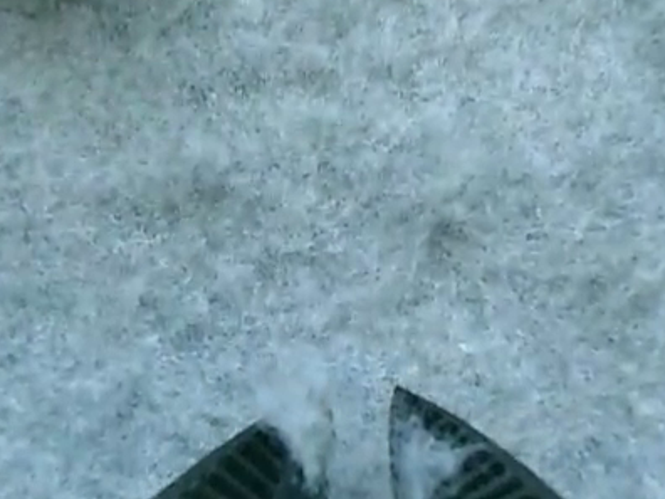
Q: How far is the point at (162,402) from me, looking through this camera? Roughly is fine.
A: Around 14 centimeters.
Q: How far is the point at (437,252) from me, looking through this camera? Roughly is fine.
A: Around 13 centimeters.
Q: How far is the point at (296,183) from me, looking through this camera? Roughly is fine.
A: Around 14 centimeters.
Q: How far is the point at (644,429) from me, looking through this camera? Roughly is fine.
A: Around 13 centimeters.
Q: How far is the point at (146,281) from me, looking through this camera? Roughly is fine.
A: Around 14 centimeters.
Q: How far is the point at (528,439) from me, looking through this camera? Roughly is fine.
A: Around 13 centimeters.
